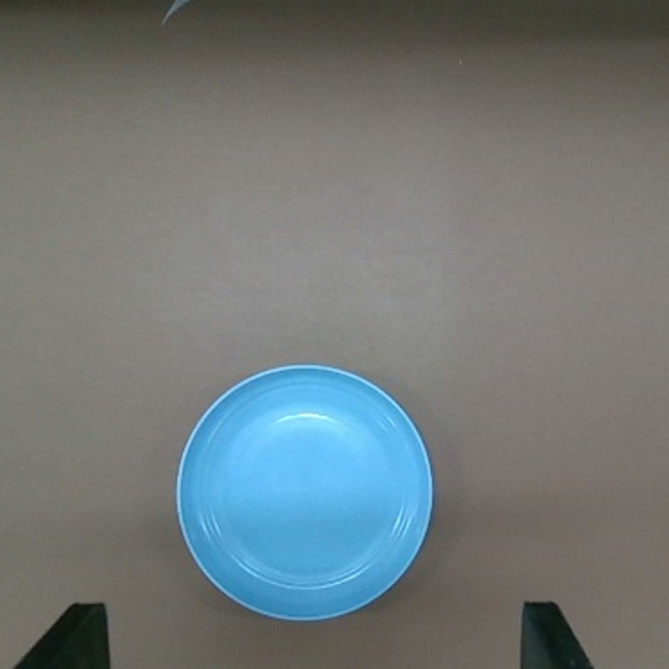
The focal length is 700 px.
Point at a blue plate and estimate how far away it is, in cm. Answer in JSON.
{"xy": [306, 474], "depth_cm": 55.9}
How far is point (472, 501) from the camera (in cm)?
57.1
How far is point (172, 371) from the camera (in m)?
0.56
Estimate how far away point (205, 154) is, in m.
0.57
